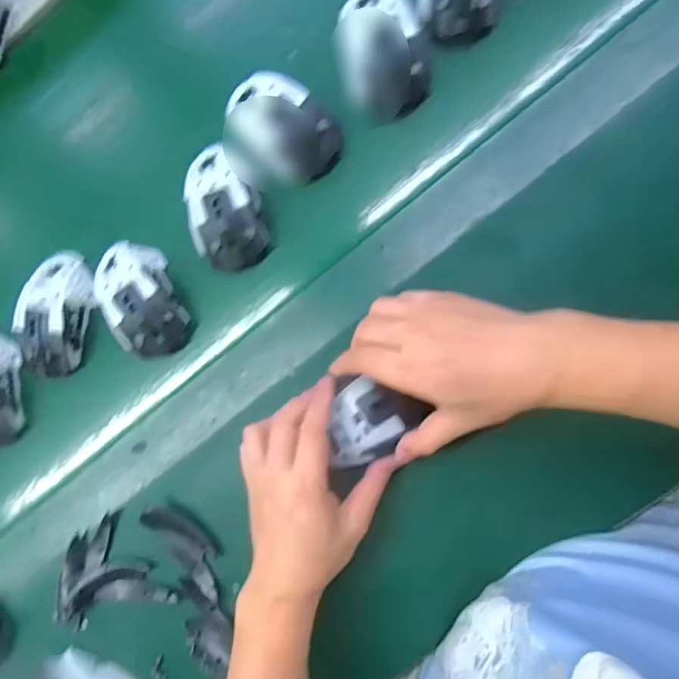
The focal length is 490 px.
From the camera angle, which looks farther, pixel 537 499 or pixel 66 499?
pixel 66 499

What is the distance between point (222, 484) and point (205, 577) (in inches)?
3.16

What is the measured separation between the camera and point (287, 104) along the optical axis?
0.41 meters

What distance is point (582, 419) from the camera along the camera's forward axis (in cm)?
36.6

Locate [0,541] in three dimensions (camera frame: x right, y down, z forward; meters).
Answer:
(-0.337, 0.201, 0.491)

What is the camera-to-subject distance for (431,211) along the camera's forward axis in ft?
1.35

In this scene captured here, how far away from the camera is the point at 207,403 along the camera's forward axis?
43.3 cm

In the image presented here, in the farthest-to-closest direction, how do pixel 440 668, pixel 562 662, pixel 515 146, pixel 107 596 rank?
pixel 107 596
pixel 515 146
pixel 440 668
pixel 562 662

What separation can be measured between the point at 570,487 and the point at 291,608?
0.23 metres

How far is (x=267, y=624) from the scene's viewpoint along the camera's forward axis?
343 mm

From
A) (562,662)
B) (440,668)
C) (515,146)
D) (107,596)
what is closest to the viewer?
(562,662)

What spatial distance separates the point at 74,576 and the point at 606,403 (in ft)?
1.51

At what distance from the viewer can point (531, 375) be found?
1.009ft

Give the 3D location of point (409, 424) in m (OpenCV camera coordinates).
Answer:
(0.053, 0.065, 0.374)

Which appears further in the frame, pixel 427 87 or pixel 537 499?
pixel 427 87

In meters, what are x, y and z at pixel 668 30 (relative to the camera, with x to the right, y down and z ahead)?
(0.265, -0.249, 0.394)

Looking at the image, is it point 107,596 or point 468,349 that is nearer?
point 468,349

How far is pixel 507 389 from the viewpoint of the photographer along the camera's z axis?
312 millimetres

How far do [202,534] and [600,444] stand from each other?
0.33 meters

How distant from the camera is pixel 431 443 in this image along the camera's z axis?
1.175ft

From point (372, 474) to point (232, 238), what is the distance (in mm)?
231

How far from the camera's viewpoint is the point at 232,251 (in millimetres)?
428

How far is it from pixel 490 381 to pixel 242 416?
0.22 meters
